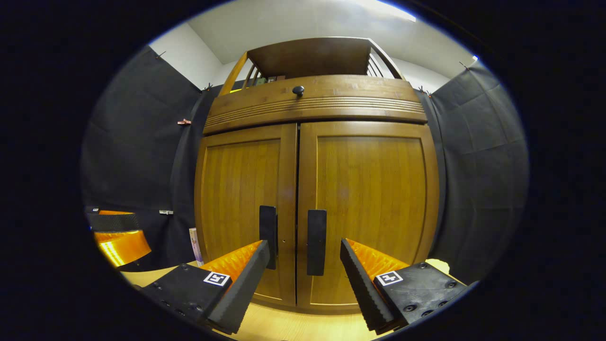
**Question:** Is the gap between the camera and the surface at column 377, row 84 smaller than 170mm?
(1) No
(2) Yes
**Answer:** (1)

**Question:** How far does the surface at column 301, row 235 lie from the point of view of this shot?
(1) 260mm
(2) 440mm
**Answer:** (1)

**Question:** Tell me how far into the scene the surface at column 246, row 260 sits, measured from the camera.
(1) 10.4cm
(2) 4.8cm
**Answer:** (1)

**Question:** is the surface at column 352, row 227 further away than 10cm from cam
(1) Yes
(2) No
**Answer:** (1)

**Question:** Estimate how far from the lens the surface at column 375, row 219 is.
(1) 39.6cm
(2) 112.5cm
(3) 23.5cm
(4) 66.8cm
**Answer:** (3)

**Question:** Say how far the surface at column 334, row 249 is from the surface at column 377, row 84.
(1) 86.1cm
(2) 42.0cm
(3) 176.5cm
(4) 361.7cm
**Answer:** (2)

